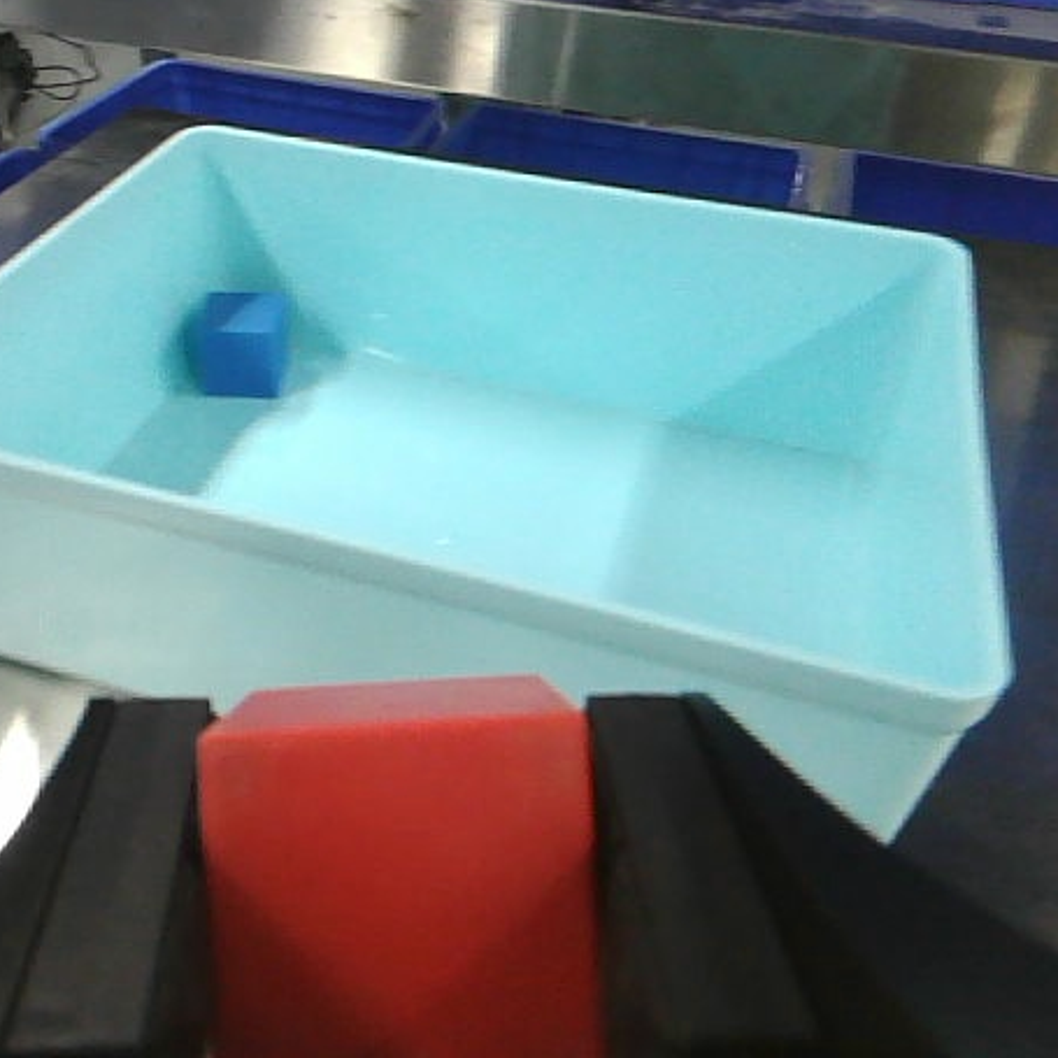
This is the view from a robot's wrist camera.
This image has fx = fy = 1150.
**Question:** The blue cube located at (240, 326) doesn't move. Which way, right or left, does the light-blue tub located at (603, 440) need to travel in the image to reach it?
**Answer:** left

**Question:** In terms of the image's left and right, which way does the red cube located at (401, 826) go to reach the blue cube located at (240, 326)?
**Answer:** left

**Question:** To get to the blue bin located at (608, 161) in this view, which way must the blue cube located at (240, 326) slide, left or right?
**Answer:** right

